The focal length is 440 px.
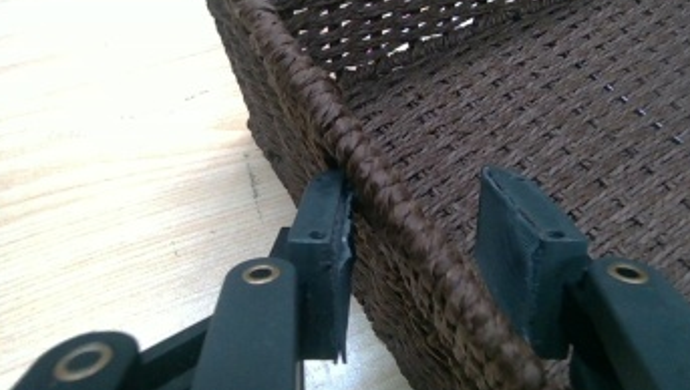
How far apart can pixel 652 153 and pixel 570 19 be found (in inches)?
4.19

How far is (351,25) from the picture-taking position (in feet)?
0.719

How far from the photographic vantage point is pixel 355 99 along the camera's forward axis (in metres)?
0.238

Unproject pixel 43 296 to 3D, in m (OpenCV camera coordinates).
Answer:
(-0.136, 0.046, 0.207)

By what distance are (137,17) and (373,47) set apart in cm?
17.9

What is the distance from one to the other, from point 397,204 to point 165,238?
167 millimetres

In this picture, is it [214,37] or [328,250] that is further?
[214,37]

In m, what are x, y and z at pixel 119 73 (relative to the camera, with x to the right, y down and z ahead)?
(-0.140, -0.076, 0.278)

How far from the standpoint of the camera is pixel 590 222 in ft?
0.634

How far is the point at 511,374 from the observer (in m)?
0.064

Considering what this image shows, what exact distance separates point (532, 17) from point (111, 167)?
0.265 metres

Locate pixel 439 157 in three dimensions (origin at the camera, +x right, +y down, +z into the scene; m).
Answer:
(0.048, -0.019, 0.216)

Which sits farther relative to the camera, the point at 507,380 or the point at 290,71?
the point at 290,71

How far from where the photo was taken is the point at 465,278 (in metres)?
0.073

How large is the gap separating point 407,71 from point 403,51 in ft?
0.038

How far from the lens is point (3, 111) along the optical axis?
0.875 feet

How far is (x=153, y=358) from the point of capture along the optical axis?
6.5cm

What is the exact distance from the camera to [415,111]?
0.231 m

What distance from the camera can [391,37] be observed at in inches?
9.23

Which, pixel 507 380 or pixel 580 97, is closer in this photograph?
pixel 507 380

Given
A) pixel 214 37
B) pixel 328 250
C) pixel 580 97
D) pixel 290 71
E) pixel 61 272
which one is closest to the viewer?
pixel 328 250

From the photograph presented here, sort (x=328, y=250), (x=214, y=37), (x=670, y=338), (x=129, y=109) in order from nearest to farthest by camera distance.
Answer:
1. (x=670, y=338)
2. (x=328, y=250)
3. (x=129, y=109)
4. (x=214, y=37)

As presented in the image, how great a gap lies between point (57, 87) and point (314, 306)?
10.83 inches
